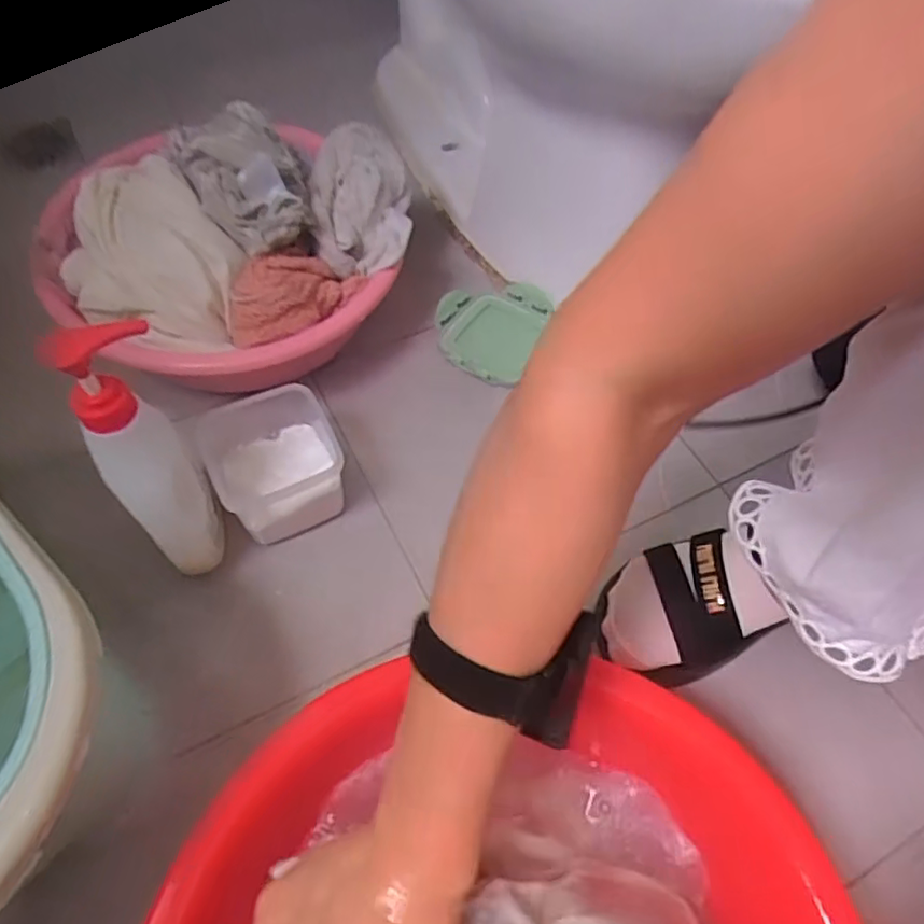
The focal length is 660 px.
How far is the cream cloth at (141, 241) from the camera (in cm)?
56.9
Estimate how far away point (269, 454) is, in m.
0.539
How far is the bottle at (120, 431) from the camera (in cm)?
46.9
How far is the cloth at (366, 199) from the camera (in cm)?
63.4
